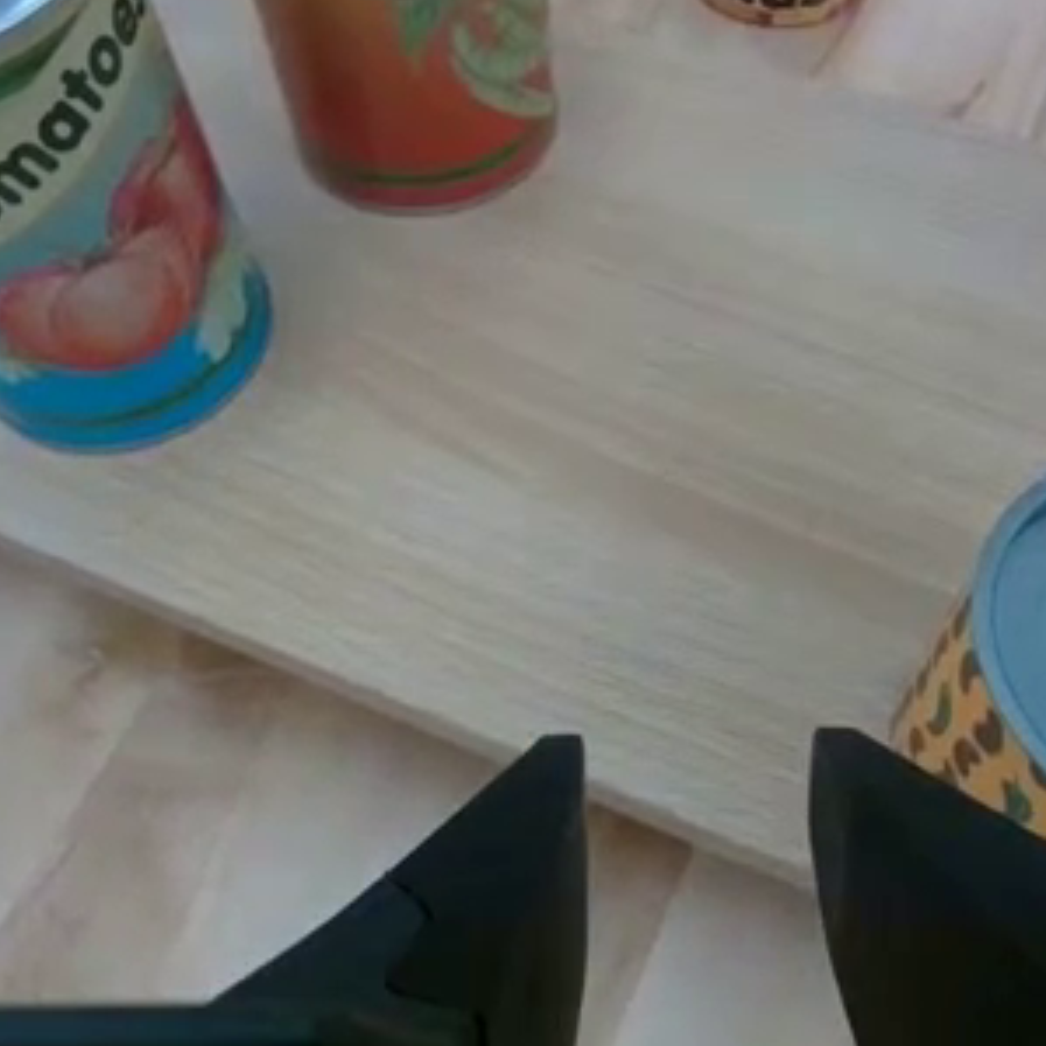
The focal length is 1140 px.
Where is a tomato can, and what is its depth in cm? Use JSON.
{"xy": [407, 26], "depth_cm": 24.3}
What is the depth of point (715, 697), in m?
0.22
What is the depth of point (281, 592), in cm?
23.1
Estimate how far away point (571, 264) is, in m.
0.27
